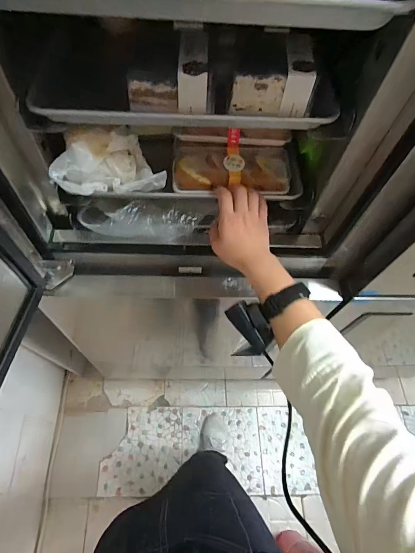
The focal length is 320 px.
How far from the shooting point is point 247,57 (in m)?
0.462

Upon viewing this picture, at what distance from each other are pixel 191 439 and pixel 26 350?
2.204 ft

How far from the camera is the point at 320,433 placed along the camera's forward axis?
315 mm

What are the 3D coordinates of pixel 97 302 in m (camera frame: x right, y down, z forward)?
(-0.485, 0.115, 1.402)

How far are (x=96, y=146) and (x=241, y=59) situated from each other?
0.801 feet

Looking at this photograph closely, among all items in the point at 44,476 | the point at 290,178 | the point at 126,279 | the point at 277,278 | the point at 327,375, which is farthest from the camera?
the point at 126,279

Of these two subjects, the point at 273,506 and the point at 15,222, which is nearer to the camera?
the point at 15,222

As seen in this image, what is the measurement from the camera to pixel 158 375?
134.0cm

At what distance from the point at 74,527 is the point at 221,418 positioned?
2.000ft

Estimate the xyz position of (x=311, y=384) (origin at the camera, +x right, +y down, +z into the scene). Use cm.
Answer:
(11.0, 11.6, 34.9)

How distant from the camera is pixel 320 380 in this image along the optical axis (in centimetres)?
34.4

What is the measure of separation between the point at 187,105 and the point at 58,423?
4.014 ft

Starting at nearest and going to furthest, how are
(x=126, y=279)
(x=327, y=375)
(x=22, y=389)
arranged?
(x=327, y=375) < (x=22, y=389) < (x=126, y=279)

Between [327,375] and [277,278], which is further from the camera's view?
[277,278]

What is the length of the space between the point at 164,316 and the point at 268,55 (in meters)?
1.112

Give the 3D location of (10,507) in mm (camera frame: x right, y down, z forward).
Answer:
(-542, 636, 861)

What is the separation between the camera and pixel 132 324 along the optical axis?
55.51 inches

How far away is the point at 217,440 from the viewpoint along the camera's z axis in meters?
1.196

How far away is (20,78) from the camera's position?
375 millimetres

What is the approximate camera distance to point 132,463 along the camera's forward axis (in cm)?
116.2

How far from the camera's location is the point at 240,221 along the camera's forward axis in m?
0.474

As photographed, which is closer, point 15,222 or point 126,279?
point 15,222

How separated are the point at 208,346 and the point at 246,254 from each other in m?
0.979
